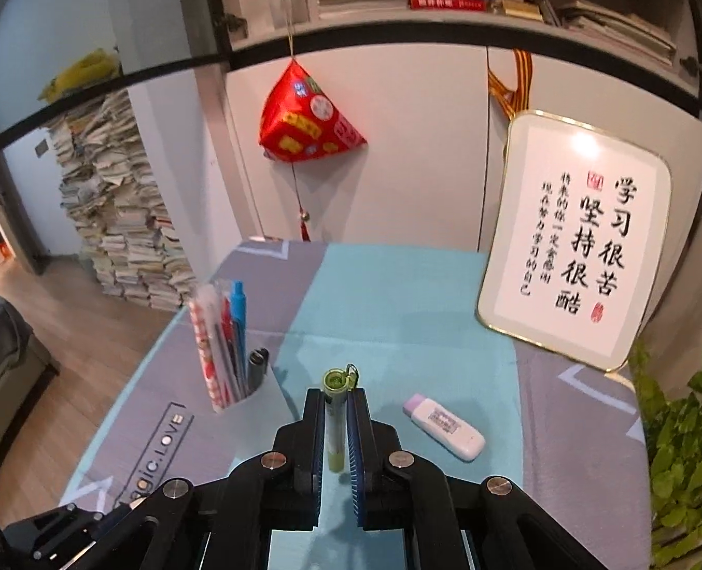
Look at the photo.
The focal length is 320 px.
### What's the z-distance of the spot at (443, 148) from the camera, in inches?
21.3 in

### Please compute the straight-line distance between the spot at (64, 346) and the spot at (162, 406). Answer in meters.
1.514 m

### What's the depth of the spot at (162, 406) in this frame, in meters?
0.284 m

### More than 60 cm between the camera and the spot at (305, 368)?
no

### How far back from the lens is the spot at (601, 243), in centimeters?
24.7 cm

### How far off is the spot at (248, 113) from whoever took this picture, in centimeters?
58.8 cm

